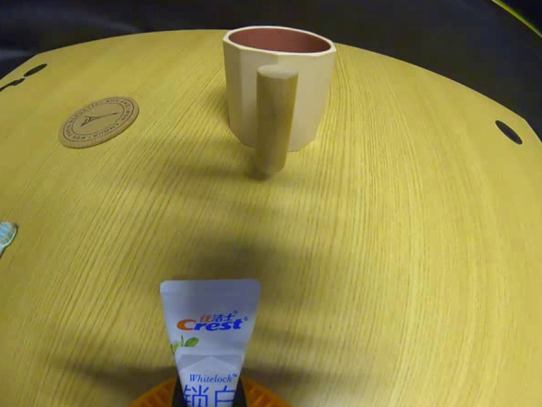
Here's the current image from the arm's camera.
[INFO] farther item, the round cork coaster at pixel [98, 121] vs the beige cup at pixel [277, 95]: the round cork coaster
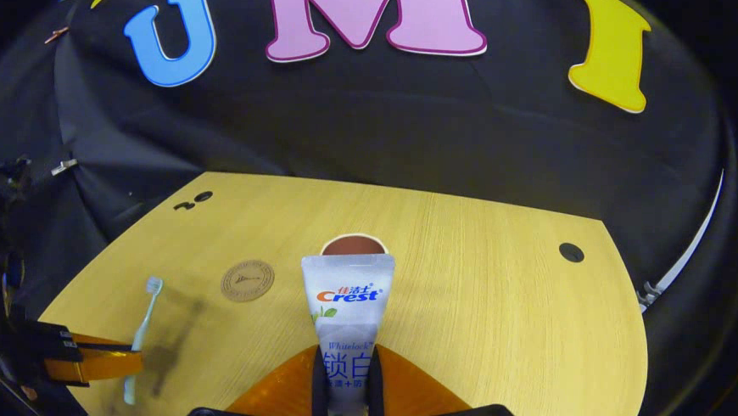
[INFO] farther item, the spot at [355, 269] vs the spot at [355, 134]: the spot at [355, 134]
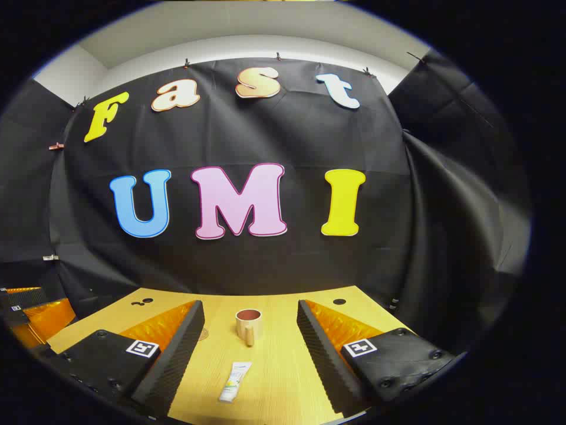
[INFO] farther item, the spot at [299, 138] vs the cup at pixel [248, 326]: the spot at [299, 138]
